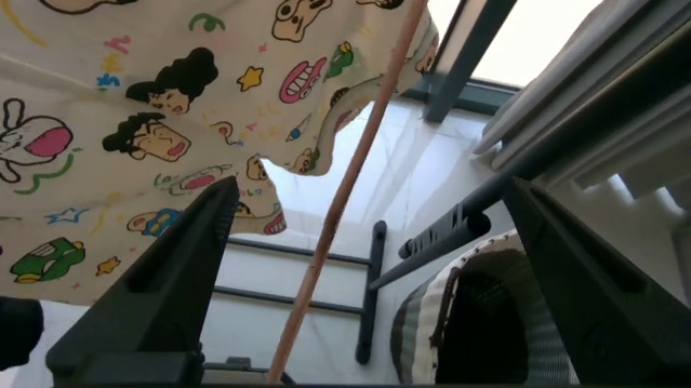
Query: Would you say the surface at column 256, row 27 sits under 50 centimetres away from the camera? Format: JSON
Result: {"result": true}
Query: Would you say the surface at column 227, row 332 sits under 200 centimetres away from the camera? Format: JSON
Result: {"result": true}
Query: Would you say the surface at column 381, row 155 sits under 200 centimetres away from the camera? Format: JSON
Result: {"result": true}
Query: Would you say the surface at column 282, row 64 sits under 10 centimetres away from the camera? Format: JSON
Result: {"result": false}
Query: Would you say the surface at column 435, row 206 sits under 75 centimetres away from the camera? Format: JSON
Result: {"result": false}
Query: Would you say the surface at column 366, row 233 sits under 300 centimetres away from the camera? Format: JSON
Result: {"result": true}
